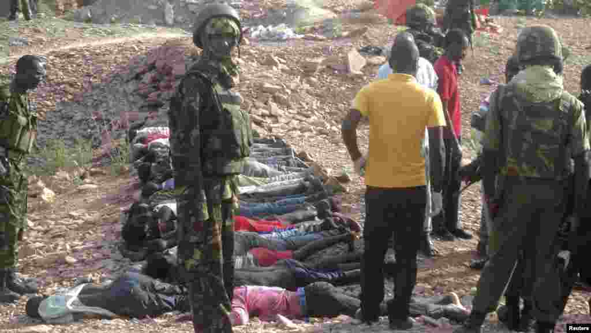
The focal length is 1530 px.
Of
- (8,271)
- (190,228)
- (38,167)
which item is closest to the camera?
(190,228)

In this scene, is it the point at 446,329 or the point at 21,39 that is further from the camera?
the point at 21,39

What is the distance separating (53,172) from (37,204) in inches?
101

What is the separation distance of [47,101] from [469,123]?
6.78 m

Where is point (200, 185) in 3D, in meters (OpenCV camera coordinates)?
(-0.46, 0.09, 7.40)

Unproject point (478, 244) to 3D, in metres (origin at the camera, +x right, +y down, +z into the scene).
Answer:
(1.46, 0.62, 12.18)

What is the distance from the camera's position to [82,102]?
2403 centimetres

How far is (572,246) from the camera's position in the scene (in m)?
8.73

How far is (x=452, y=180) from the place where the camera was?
1272 centimetres

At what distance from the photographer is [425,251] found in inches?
477

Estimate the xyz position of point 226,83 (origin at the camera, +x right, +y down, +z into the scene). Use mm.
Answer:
(-358, -430, 7930)

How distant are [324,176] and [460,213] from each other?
1505mm

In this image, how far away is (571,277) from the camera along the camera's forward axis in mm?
8969

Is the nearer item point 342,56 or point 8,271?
point 8,271

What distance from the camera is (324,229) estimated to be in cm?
1214

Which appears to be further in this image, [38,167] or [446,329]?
[38,167]

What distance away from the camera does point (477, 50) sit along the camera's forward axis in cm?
2684

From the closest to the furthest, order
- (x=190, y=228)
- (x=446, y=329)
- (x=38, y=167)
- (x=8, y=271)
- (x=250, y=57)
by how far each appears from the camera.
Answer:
(x=190, y=228)
(x=446, y=329)
(x=8, y=271)
(x=38, y=167)
(x=250, y=57)

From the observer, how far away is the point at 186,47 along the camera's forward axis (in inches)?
950

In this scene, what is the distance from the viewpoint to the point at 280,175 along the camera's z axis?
14.6m

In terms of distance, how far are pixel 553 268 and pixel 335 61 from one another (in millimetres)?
15928

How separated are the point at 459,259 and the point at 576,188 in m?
4.00

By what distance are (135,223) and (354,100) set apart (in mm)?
4075
